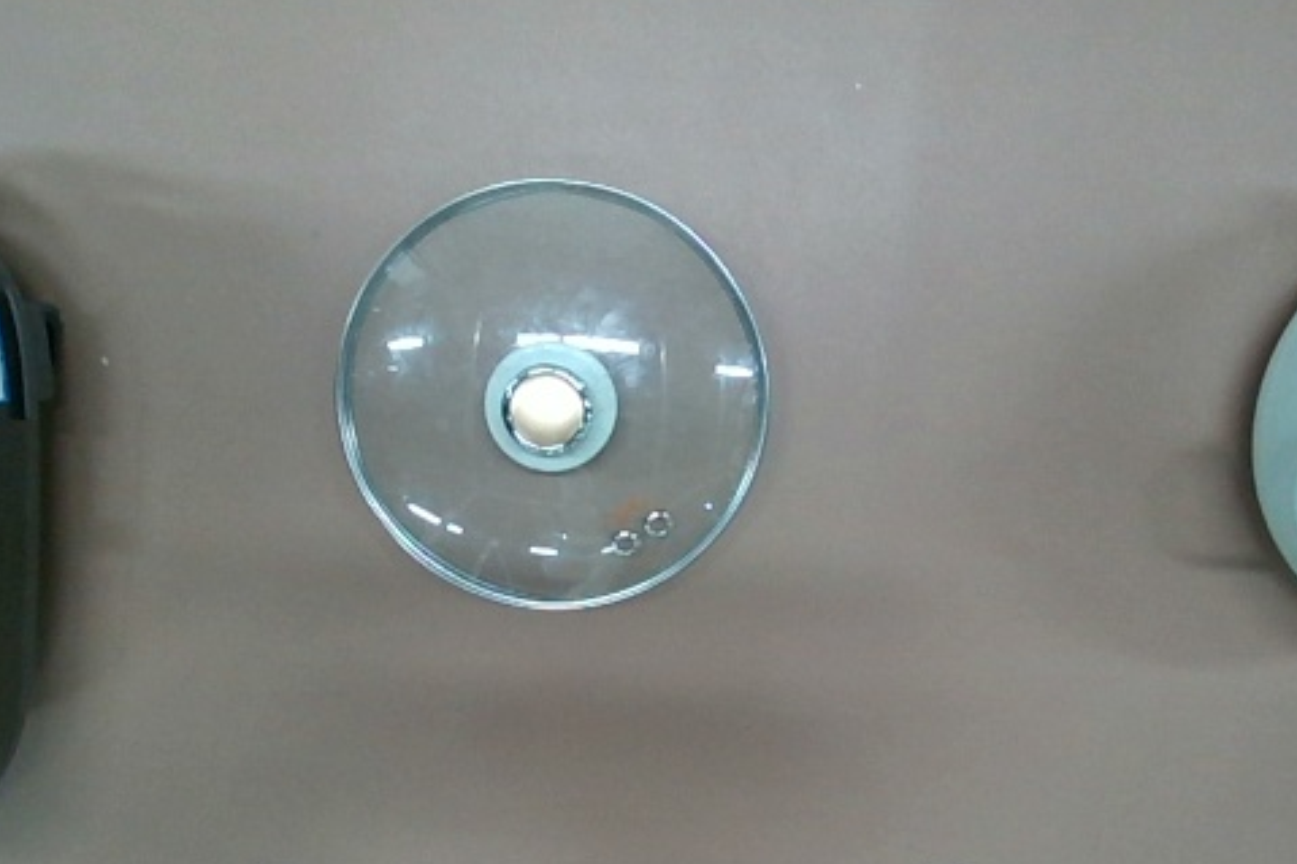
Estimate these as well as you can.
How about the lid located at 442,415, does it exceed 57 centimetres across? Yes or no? No.
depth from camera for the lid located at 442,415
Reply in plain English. Relative to the camera, the lid located at 442,415 sits at a depth of 59.0 centimetres.
